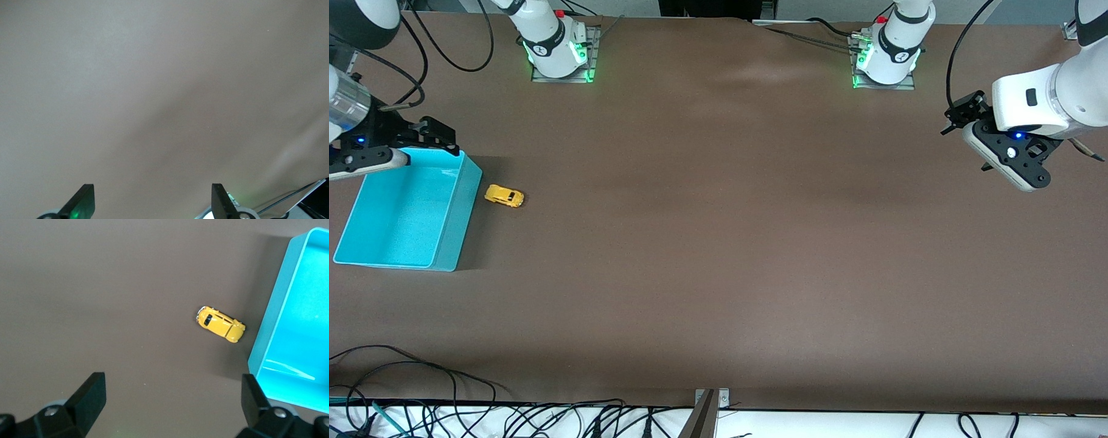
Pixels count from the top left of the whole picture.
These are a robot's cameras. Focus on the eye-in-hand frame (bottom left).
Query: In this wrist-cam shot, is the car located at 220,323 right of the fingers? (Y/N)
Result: Y.
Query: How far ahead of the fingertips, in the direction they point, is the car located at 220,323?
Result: The car located at 220,323: 32.5 centimeters.
